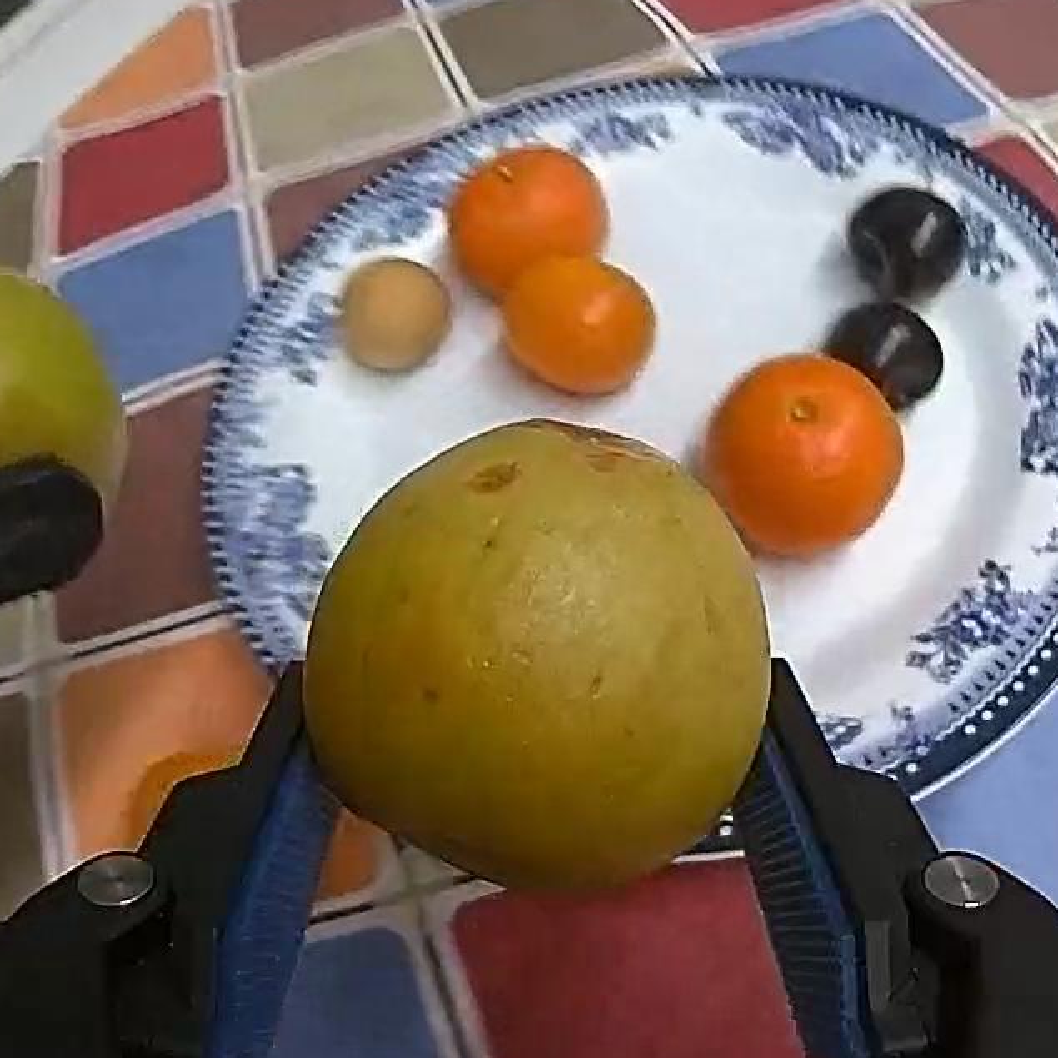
Question: Could a parallel gripper set to 4 in close around the tan round fruit at pixel <542, 633>?
Answer: yep

Question: Identify whichever of the tan round fruit at pixel <542, 633> and the blue-and-white plate lies farther from the camera.
Answer: blue-and-white plate

